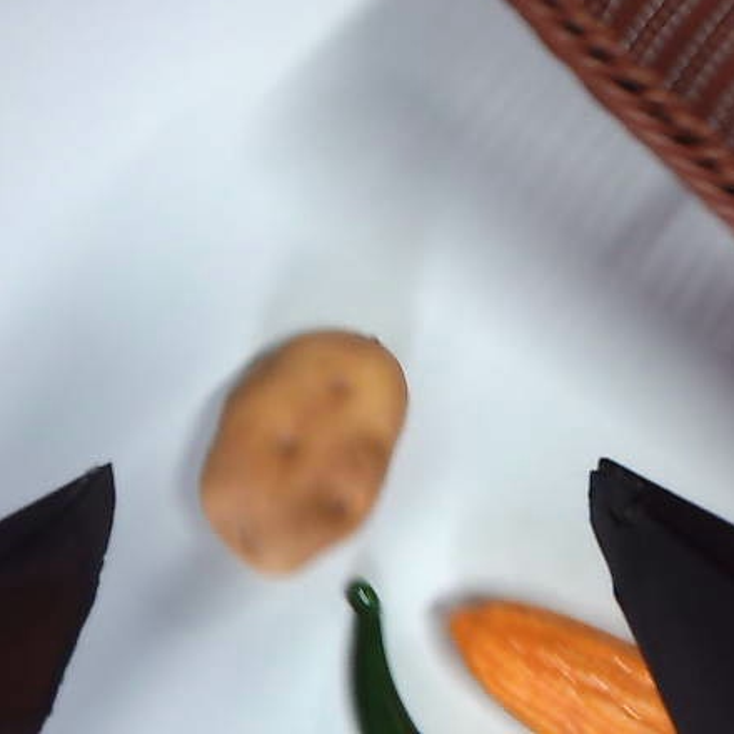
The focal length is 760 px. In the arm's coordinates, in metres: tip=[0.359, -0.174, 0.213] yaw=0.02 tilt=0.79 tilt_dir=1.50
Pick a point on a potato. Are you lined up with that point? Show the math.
Potato: pixel (306, 447)
Going straight down, the gripper lands at: (316, 596)
Error right in the picture ≈ -0.006 m
Error up in the picture ≈ 0.042 m
Picture right, in the arm's axes = (cos(yaw), sin(yaw)) = (cos(0.02), sin(0.02)) = (1.000, 0.020)
Picture up, in the arm's axes = (-sin(yaw), cos(yaw)) = (-0.020, 1.000)
Move = error right · picture right + error up · picture up = -0.006 · (1.000, 0.020) + 0.042 · (-0.020, 1.000) = (-0.007, 0.042) m
Goal = tip + move = (0.359, -0.174) + (-0.007, 0.042) = (0.352, -0.132) m
Length of the move = √((-0.007)² + 0.042²) = 0.043 m
Lined up (within 0.02 m)? 0.043 ≥ 0.02, so no
